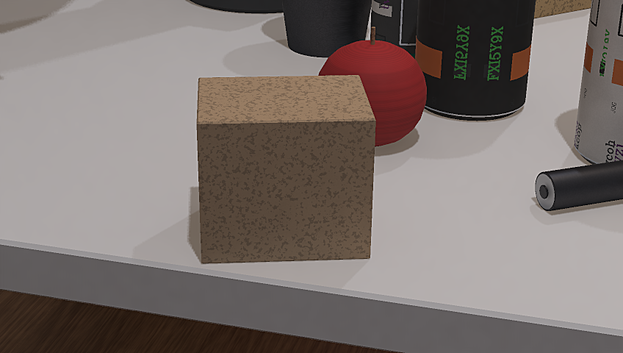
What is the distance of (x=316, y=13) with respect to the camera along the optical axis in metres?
0.78

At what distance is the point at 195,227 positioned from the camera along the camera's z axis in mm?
545

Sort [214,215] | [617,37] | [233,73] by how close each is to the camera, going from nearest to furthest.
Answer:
1. [214,215]
2. [617,37]
3. [233,73]

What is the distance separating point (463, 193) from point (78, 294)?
0.21 meters

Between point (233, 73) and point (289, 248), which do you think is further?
point (233, 73)

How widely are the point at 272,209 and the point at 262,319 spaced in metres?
0.05

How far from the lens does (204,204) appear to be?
49.7cm

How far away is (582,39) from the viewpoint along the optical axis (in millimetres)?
842

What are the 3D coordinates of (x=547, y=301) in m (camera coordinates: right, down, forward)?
(0.107, 0.057, 0.483)

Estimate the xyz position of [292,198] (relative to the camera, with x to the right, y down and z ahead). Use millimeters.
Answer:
(-9, 10, 500)

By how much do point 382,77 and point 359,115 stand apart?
12.0cm

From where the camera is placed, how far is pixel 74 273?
52.5 cm

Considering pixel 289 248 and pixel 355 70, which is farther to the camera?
pixel 355 70

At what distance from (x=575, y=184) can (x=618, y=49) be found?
0.270 ft

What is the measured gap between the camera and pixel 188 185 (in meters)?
0.59

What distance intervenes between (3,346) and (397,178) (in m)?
1.42

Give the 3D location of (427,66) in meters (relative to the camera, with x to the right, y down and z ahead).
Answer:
(0.074, -0.070, 0.681)

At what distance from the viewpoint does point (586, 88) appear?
2.005 ft

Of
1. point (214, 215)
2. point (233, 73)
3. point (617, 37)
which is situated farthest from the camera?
point (233, 73)

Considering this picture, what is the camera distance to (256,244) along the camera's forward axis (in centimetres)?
50.8

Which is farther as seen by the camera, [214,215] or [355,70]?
[355,70]

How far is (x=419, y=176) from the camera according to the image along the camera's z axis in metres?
0.60

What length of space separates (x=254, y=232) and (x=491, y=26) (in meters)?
0.23
